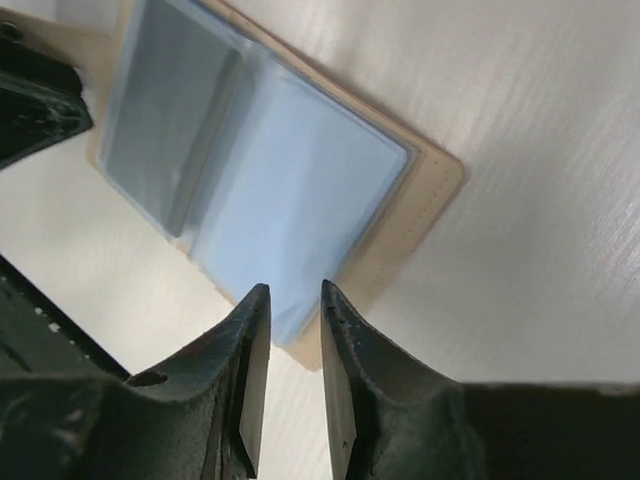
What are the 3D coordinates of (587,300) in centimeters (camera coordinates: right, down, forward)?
(7.5, 1.7, 12.7)

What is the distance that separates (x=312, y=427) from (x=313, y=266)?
0.255ft

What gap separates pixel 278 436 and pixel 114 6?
209 mm

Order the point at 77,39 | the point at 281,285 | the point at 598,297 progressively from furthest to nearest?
the point at 77,39
the point at 281,285
the point at 598,297

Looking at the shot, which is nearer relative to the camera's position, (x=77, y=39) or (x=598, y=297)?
(x=598, y=297)

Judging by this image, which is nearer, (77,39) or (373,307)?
(373,307)

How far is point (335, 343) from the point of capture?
105 millimetres

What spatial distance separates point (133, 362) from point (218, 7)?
19.8 centimetres

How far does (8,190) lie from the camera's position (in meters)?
0.281

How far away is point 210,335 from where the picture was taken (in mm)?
98

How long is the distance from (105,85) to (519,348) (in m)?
0.206

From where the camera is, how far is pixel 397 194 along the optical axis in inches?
5.70

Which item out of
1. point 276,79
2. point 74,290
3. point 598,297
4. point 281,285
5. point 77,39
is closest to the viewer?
point 598,297

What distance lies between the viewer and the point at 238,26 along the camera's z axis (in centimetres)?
16.1

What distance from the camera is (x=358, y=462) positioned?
7.3cm

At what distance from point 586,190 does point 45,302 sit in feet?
1.047

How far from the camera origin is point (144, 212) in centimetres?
21.3

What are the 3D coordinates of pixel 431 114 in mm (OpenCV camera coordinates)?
(34, -38, 135)

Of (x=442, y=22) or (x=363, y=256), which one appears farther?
(x=363, y=256)

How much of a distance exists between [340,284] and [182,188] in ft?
0.268

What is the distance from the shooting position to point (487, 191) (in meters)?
0.132

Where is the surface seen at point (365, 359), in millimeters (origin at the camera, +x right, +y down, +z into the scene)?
(9, 23, 86)

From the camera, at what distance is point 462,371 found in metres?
0.151
